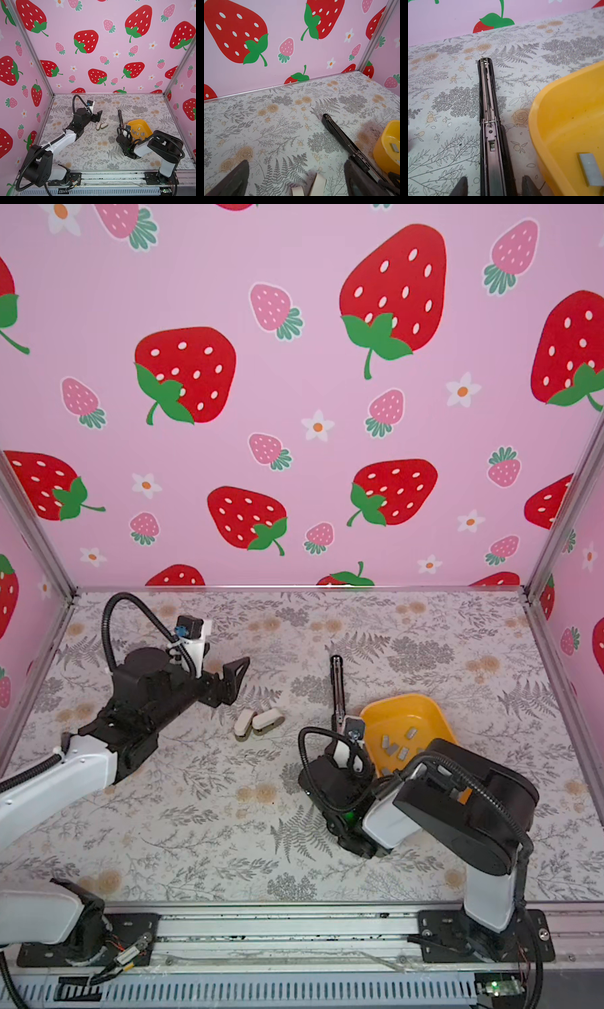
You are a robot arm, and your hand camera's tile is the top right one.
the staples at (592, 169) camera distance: 117 mm
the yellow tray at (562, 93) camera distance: 118 mm
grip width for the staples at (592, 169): 14 mm
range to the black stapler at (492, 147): 130 mm
